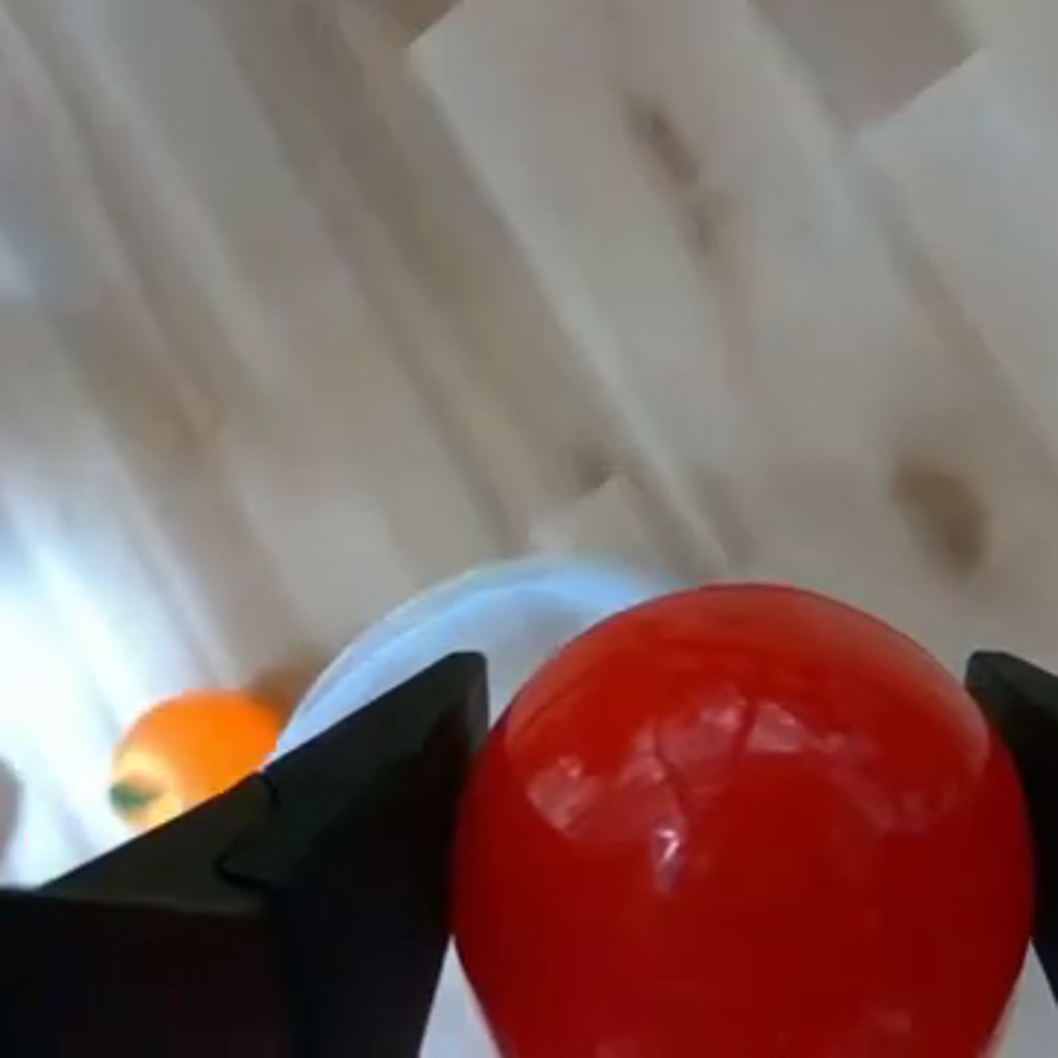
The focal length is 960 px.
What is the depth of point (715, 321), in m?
0.26
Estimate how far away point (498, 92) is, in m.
0.27
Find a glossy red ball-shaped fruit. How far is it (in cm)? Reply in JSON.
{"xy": [739, 809], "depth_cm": 7.3}
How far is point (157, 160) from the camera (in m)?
0.31
